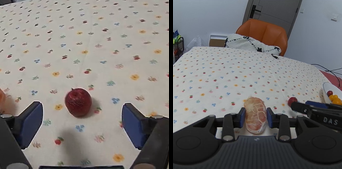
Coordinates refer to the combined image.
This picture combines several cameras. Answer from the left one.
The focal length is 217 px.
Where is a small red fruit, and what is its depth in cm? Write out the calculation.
Position in the image: (78, 102)
Opposite edges: (78, 88), (78, 117)
Size in the image = 117 - 88 = 29 px
Real size ~ 2.6 cm
Distance = focal length * real size / size in the image = 217 * 2.6 / 29 = 19.5 cm
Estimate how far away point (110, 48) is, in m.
0.26
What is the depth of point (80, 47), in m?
0.28
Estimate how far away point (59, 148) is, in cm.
16.5
